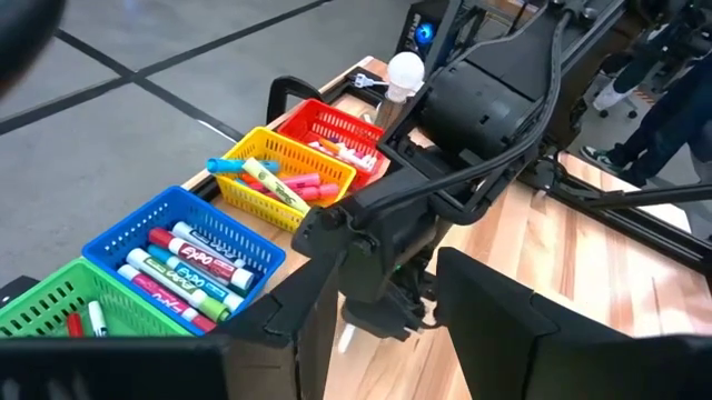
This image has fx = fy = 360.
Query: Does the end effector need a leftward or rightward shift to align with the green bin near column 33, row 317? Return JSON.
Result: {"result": "left"}
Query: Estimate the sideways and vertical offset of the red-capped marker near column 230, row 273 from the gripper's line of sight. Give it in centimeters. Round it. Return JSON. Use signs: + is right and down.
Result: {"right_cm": -14, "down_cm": 14}
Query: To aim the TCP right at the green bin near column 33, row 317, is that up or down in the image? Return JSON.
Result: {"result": "down"}
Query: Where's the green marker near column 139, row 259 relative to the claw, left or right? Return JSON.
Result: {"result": "left"}
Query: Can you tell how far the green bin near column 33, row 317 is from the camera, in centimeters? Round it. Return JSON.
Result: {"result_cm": 30}
